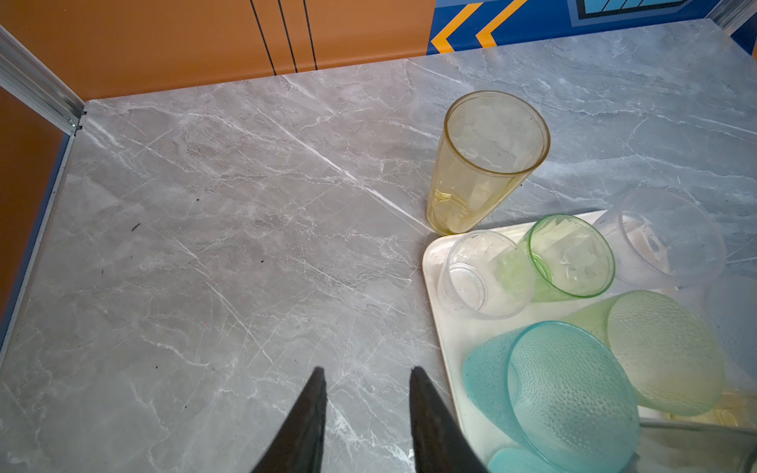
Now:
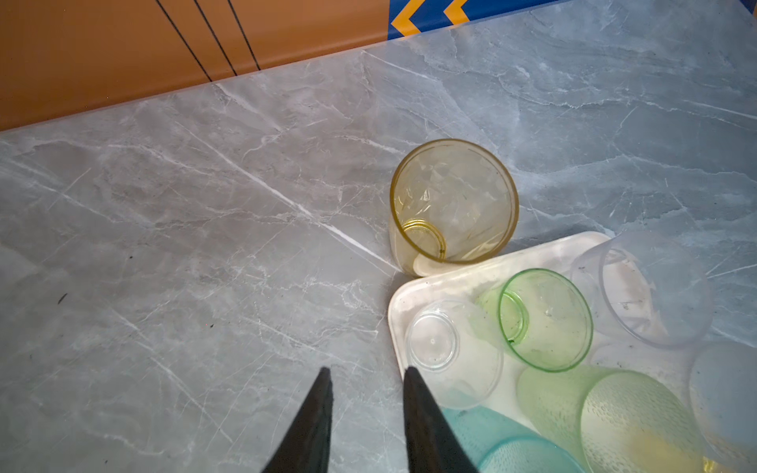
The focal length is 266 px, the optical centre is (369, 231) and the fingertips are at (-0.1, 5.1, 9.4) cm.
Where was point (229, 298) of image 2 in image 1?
[279, 240]
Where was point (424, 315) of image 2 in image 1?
[454, 268]
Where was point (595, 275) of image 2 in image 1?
[616, 218]
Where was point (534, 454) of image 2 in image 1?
[561, 337]
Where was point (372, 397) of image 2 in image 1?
[404, 336]
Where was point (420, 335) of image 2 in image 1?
[450, 285]
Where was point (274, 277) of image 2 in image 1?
[320, 226]
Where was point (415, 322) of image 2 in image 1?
[446, 273]
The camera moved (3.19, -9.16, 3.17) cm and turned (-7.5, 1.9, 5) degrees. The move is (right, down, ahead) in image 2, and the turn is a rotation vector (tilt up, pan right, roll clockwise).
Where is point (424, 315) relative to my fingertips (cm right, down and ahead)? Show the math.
Match in image 1: (454, 268)
Lens distortion: small
With the camera's turn undone = (454, 268) rotated by (7.5, -1.9, -5) degrees = (445, 226)
Parallax in y = 226 - 315 = -89 px
Pixels from centre = 226 - 231 = -5 px
Depth = (focal length × move down - pixels from centre × move ahead) / parallax = (266 × (-9.16) - (-5) × 3.17) / (-89) = (-2436.56 - (-15.85)) / (-89) = -2420.71 / (-89) = 27.2 cm
Right of the camera ≈ 5.6 cm
Down from the camera ≈ 8.1 cm
Offset = (right, down, depth) - fingertips = (5.6, 8.1, 27.2) - (-0.1, 5.1, 9.4) = (5.7, 3.0, 17.8) cm
Between the fingers? no
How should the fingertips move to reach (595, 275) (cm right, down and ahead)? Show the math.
Match in image 1: (616, 218)
Lens distortion: small
With the camera's turn undone = (616, 218) rotated by (7.5, -1.9, -5) degrees = (601, 163)
Parallax in y = 163 - 275 = -112 px
Pixels from centre = 163 - 231 = -68 px
Depth = (focal length × move down - pixels from centre × move ahead) / parallax = (266 × (-9.16) - (-68) × 3.17) / (-112) = (-2436.56 - (-215.56)) / (-112) = -2221 / (-112) = 19.8 cm
Right of the camera ≈ 17.0 cm
Down from the camera ≈ 3.0 cm
Offset = (right, down, depth) - fingertips = (17.0, 3.0, 19.8) - (-0.1, 5.1, 9.4) = (17.1, -2.1, 10.4) cm
Between the fingers? no
